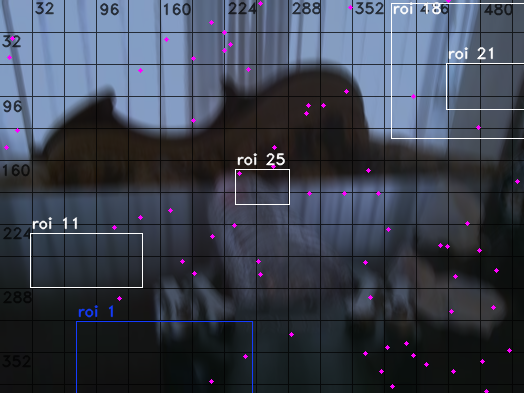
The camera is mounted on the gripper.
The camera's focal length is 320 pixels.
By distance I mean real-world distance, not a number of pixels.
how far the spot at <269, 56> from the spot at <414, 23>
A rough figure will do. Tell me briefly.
About 4 ft apart.
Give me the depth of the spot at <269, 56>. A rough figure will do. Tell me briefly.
Estimated at 7 ft.
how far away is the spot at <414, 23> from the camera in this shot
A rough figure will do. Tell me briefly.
8 ft.
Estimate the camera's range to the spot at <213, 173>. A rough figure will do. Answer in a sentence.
It's about 5 ft away.
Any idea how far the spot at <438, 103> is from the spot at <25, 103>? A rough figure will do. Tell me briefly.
About 10 ft, straight-line.
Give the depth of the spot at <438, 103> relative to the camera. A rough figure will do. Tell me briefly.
About 9 ft.
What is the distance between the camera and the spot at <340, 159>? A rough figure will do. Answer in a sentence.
That's 5 ft.
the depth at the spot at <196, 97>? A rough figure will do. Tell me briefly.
Close to 7 ft.
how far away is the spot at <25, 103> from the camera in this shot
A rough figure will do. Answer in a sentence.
The camera is 6 ft from the spot at <25, 103>.
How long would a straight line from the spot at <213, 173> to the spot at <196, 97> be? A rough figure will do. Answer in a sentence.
They're about 3 ft apart.
